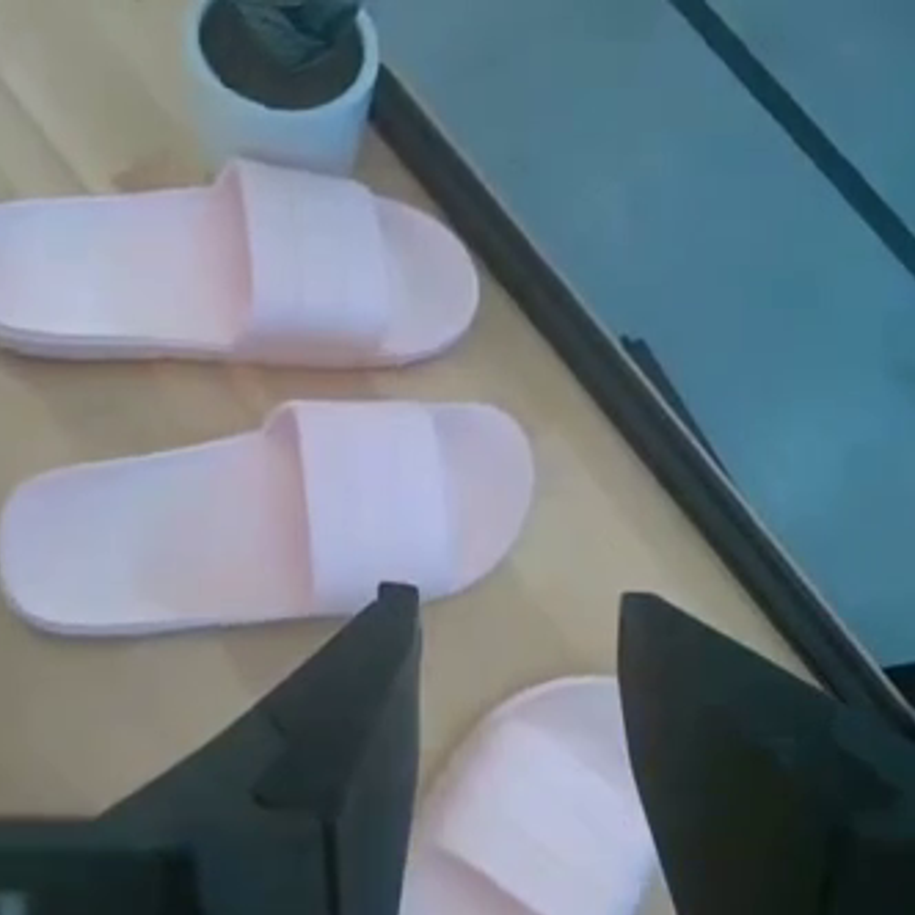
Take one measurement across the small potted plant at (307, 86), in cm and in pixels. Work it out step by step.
Actual size: about 8.9 cm
Opposite edges: (191, 86), (373, 86)
Size in the image = 373 - 191 = 182 px
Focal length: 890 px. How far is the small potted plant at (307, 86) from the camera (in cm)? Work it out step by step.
Distance = focal length * actual size / size in the image = 890 * 8.9 / 182 = 43.5 cm
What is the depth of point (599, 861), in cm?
38.2
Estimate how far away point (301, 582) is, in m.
0.410
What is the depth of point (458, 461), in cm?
45.3
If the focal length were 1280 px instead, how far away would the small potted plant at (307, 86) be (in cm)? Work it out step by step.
Distance = focal length * actual size / size in the image = 1280 * 8.9 / 182 = 62.6 cm
